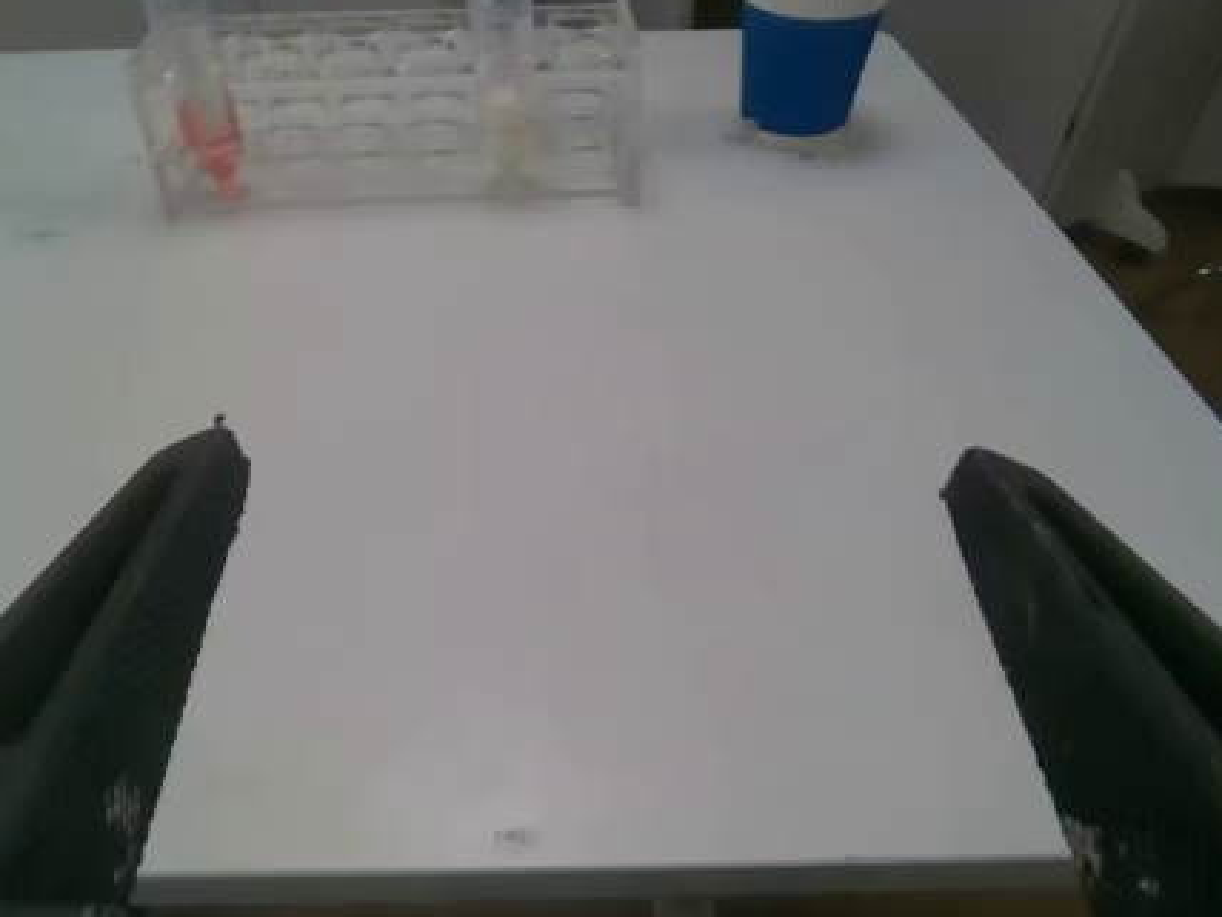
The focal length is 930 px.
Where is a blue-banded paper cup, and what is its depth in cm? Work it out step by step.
Location: (783, 72)
Edges: (743, 65), (863, 65)
Span in pixels = 863 - 743 = 120 px
Physical span: about 6.0 cm
Distance = focal length * physical span / span in pixels = 930 * 6.0 / 120 = 46.5 cm
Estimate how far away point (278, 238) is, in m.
0.45
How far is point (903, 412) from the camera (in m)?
0.35
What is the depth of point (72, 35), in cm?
131.0
